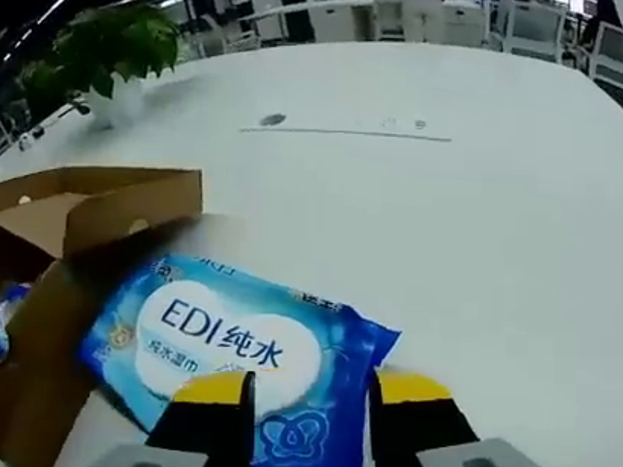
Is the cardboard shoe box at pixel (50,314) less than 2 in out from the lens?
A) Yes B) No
B
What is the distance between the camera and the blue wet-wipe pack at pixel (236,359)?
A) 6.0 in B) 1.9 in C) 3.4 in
A
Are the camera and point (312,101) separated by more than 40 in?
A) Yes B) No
B
